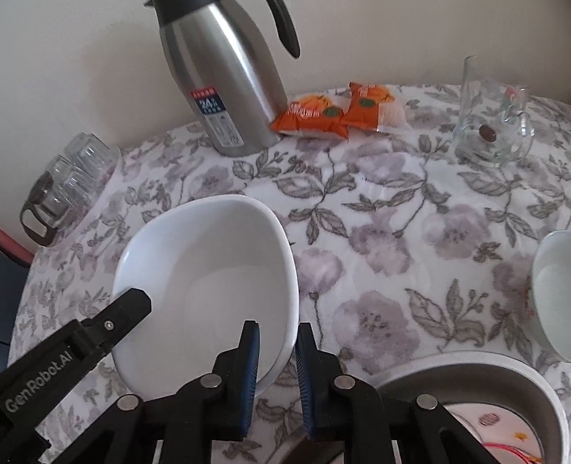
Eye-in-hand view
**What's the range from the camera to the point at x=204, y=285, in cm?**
approximately 18.3 centimeters

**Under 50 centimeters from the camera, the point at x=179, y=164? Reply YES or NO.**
YES

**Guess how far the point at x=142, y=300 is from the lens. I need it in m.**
approximately 0.137 meters

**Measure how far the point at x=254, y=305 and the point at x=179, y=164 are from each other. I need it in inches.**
approximately 12.8 inches

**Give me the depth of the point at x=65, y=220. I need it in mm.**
approximately 423 millimeters

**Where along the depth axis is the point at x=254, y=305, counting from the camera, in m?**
approximately 0.164 meters

